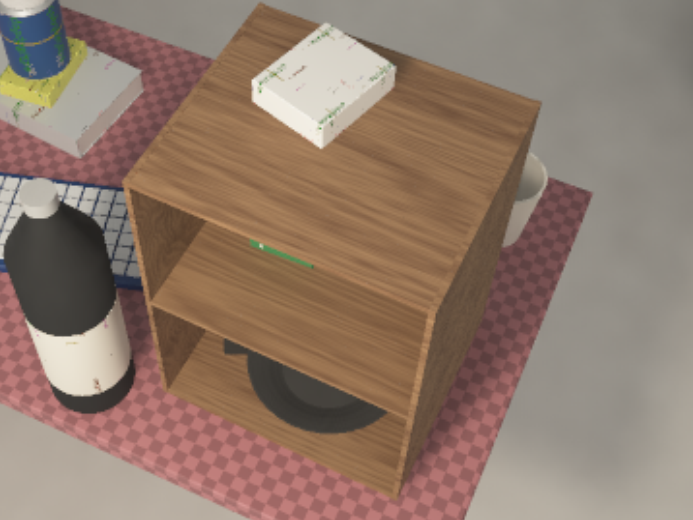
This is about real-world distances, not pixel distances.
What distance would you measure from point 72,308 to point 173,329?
0.14m

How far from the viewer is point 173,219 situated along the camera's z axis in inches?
37.35

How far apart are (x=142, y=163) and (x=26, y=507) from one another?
47.36 inches

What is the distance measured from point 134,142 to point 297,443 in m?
0.45

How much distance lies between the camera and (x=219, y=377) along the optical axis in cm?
112.8

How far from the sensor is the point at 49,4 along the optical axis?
3.953 ft

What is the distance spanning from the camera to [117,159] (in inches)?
50.90

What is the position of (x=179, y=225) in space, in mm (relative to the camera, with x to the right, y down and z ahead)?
(-150, -31, 967)

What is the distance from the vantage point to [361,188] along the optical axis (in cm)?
84.1

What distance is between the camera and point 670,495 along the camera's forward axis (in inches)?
76.26

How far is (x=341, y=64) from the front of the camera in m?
0.88

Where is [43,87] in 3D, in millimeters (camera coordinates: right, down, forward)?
(-361, -205, 1276)

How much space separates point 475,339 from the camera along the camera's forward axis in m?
1.17

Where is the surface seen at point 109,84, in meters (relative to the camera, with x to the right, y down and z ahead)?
(-0.291, -0.216, 1.316)

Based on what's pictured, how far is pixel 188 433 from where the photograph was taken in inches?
43.16
